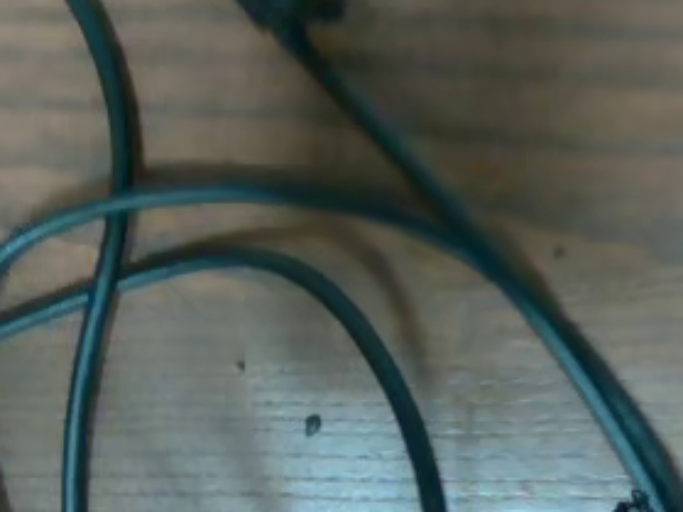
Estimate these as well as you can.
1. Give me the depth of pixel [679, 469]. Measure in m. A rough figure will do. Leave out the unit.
0.16
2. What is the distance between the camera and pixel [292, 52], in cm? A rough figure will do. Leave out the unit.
18
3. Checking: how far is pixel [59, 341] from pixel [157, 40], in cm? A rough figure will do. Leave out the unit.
7
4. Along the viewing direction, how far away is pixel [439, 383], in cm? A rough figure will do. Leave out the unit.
17
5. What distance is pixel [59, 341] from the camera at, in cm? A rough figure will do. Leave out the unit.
18
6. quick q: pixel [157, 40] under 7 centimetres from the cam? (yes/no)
No.
